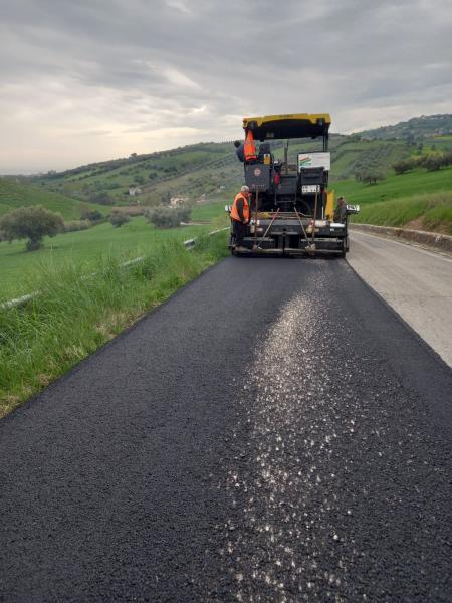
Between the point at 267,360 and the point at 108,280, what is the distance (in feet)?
11.2

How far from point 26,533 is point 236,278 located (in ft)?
19.9

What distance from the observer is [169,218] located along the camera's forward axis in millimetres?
37031

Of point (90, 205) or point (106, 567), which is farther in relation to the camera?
point (90, 205)

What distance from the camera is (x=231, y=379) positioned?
10.4 feet

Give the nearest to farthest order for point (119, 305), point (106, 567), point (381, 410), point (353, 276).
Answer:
point (106, 567) < point (381, 410) < point (119, 305) < point (353, 276)

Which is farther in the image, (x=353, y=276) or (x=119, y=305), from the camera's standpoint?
(x=353, y=276)

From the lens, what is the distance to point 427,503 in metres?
1.78

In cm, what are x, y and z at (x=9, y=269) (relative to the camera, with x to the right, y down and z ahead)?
(-1291, -189, 2155)

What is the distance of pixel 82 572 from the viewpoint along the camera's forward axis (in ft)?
4.87

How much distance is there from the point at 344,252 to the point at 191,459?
8.59 meters

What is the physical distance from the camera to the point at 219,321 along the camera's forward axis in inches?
188

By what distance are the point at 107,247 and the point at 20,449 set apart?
5.32 metres

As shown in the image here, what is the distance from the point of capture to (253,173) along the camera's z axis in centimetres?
1013

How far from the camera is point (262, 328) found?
4.48 m

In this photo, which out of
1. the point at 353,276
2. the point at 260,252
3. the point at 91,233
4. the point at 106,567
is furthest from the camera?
the point at 91,233

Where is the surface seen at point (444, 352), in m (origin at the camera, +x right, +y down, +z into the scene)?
(2.22, 0.51, 3.67)

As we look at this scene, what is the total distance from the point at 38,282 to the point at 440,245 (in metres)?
11.4

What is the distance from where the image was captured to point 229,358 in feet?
11.8

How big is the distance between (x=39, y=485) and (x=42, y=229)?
1824 inches

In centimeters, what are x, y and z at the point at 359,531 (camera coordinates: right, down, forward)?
(60, 104, 163)

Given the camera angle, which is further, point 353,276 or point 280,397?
point 353,276

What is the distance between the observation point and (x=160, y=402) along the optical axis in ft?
9.23
